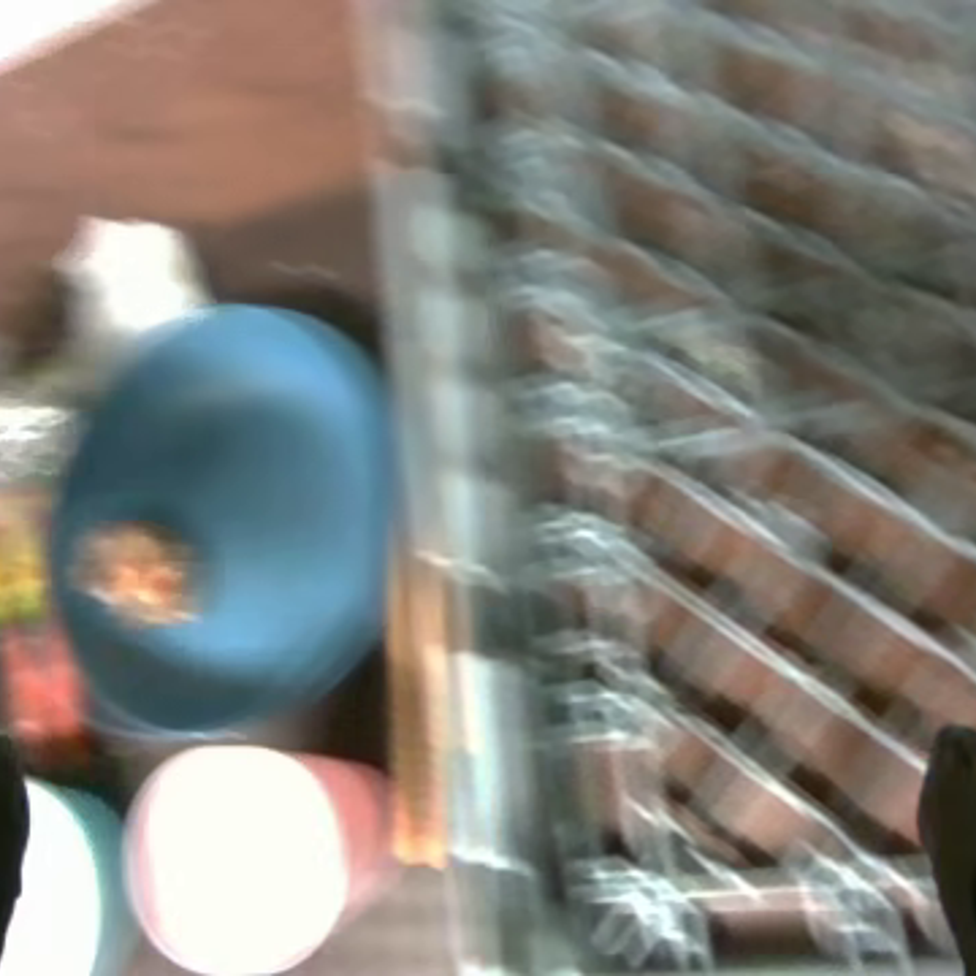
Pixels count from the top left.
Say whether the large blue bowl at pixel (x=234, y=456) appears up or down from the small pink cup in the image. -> up
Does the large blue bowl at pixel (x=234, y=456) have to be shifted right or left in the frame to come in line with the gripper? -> right
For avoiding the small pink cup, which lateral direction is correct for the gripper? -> right
